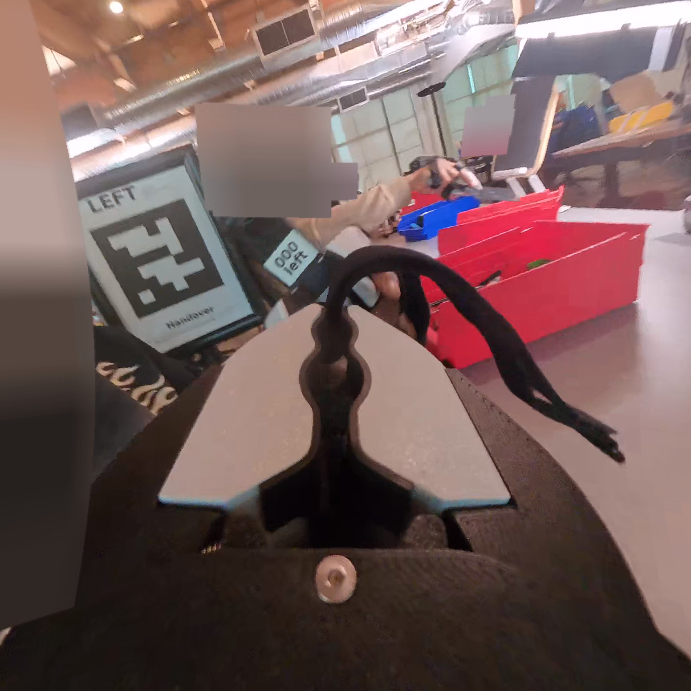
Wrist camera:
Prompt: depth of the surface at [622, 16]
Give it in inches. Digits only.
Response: 24.8

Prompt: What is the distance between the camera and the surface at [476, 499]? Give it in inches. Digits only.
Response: 2.6

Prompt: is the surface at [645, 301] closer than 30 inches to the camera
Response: yes

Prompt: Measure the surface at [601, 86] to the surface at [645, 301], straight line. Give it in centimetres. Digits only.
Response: 620.1

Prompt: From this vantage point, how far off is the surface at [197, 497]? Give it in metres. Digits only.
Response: 0.064

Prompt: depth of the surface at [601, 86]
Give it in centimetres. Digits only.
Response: 474.9

